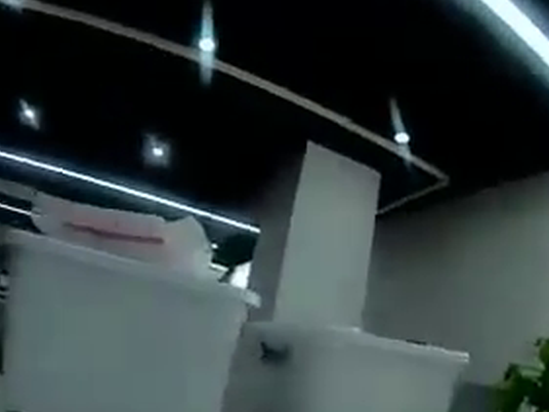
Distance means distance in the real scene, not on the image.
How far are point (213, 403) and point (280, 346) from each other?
0.170m

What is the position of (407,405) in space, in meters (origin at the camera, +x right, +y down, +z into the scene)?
(0.238, 0.365, 0.666)

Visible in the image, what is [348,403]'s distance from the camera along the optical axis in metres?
0.624

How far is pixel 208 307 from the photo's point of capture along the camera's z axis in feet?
1.993

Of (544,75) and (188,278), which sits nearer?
(188,278)

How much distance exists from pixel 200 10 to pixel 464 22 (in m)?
1.659

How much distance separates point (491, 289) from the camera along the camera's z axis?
9.150ft

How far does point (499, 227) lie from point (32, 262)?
3242 millimetres

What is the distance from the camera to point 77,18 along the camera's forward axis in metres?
2.353

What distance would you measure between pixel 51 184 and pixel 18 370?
498.3cm

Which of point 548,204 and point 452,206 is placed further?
point 452,206

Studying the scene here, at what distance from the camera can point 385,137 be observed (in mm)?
3063

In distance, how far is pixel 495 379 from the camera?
242.8cm

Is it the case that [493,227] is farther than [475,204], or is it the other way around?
[475,204]

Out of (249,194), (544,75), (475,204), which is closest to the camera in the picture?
(544,75)

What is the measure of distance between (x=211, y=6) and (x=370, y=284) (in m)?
3.225

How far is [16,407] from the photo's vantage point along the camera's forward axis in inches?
18.93

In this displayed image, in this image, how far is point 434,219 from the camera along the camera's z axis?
3.753 m

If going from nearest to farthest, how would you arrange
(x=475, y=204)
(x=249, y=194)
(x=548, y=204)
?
(x=548, y=204) → (x=475, y=204) → (x=249, y=194)

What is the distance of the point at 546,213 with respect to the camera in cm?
256.0

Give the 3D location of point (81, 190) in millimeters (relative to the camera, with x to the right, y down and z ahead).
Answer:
(-2471, -292, 4855)

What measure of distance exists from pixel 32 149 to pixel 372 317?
4.430m

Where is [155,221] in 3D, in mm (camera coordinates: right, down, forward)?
(-184, 18, 618)
